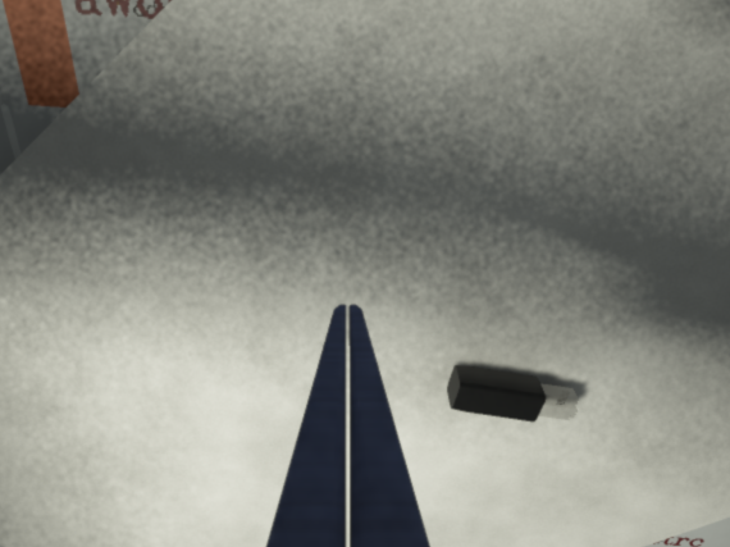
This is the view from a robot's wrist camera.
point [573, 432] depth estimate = 224 millimetres
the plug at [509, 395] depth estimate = 195 millimetres
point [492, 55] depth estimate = 148 millimetres
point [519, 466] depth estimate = 235 millimetres
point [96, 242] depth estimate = 179 millimetres
